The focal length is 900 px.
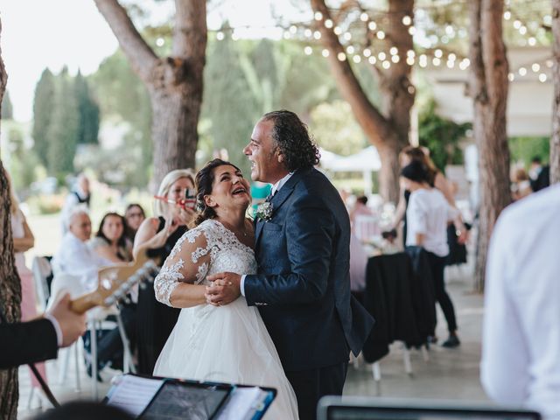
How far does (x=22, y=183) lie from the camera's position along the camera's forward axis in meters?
42.9

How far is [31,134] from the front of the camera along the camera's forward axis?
44594 mm

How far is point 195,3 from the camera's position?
24.9ft

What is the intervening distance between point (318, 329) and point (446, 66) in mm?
14198

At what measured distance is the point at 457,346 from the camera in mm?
7938

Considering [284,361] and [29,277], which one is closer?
[284,361]

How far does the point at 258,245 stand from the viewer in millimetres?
3461

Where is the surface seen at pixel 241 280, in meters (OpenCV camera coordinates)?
(-0.14, 0.26, 3.31)

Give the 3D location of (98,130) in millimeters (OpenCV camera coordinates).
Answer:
(-9243, -4031, 45938)

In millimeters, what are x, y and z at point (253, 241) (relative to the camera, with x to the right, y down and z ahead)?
(-109, 131, 3688)

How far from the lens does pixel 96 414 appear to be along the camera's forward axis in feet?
4.80

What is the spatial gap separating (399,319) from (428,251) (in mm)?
1165

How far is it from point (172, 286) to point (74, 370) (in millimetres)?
4359

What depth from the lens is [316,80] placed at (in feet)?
151

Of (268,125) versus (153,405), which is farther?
(268,125)

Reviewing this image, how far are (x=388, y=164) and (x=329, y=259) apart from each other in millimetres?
9171

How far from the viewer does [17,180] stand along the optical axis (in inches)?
1673

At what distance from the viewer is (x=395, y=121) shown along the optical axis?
12.4 metres

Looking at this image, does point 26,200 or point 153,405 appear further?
point 26,200

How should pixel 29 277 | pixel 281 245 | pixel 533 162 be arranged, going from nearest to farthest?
pixel 281 245
pixel 29 277
pixel 533 162

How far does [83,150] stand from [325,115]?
485 inches

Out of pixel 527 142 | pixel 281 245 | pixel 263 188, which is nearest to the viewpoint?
pixel 281 245

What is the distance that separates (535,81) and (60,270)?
12561 mm
